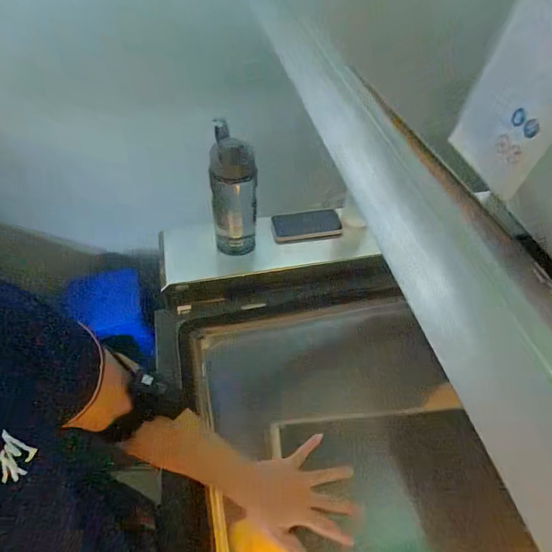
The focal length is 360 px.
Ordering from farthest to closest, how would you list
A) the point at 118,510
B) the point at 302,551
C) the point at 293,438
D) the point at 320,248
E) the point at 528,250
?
the point at 320,248 → the point at 528,250 → the point at 293,438 → the point at 302,551 → the point at 118,510

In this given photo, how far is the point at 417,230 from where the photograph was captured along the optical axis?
828mm

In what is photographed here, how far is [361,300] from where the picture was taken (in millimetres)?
795

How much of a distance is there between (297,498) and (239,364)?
10.26 inches

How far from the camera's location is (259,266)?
2.753 feet

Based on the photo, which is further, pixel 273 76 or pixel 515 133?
pixel 515 133

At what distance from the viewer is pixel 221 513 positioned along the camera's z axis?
0.51 metres

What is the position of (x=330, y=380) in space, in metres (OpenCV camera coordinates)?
(0.107, 0.205, 0.715)

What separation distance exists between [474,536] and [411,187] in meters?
0.59

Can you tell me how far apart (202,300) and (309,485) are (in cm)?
39.7

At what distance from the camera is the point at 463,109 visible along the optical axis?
2.574ft

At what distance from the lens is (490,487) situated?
54.8 cm

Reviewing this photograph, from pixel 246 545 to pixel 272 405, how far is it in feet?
0.78

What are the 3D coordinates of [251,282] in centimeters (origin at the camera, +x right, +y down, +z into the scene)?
(-5.4, 1.5, 78.2)

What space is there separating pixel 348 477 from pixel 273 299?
1.185 ft

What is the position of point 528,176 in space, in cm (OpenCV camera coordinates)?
(43.4, -17.1, 62.3)

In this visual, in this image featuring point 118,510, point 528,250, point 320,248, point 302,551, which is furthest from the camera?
point 320,248

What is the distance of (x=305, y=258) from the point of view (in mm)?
867

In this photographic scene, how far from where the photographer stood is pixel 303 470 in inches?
22.42

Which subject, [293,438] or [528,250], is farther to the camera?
[528,250]

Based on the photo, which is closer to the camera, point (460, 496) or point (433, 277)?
point (460, 496)

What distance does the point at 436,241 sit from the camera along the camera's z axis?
83.7 cm

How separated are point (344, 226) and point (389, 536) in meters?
0.59
